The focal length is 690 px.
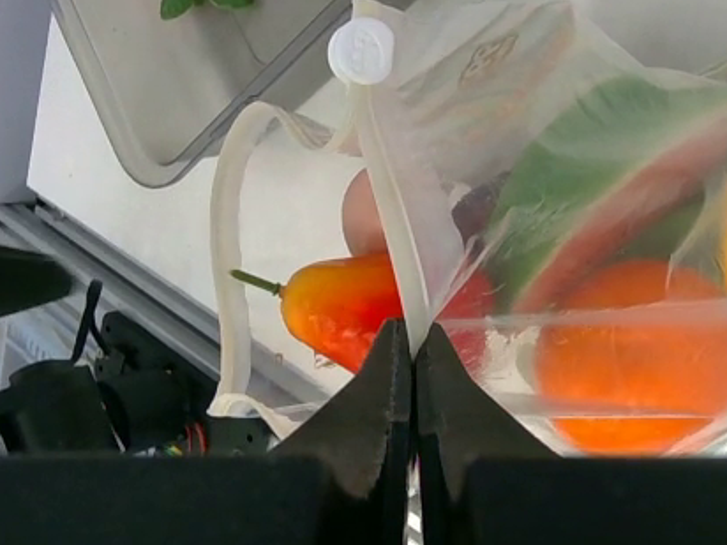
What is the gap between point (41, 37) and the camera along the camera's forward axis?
26.77 inches

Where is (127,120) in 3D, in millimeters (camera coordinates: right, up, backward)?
(-149, 97, -449)

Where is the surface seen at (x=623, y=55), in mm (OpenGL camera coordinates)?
(130, 108, -330)

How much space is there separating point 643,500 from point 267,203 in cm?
48.0

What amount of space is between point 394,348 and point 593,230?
0.525 ft

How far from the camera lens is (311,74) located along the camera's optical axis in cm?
42.7

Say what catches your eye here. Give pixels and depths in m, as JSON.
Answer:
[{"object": "bag", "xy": [627, 110], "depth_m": 0.275}]

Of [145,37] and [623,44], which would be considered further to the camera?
[145,37]

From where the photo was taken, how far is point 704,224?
0.854 feet

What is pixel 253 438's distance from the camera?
1.748 ft

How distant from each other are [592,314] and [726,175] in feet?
0.26

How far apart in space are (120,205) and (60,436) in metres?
0.22

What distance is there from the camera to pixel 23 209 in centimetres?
71.9

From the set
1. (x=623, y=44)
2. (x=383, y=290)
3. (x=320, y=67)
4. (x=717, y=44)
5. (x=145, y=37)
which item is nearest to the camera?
(x=383, y=290)

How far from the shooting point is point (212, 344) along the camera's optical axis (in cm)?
56.4

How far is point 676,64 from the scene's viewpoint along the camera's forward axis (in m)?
0.33

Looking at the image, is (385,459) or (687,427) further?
(687,427)

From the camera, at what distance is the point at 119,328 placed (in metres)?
0.61
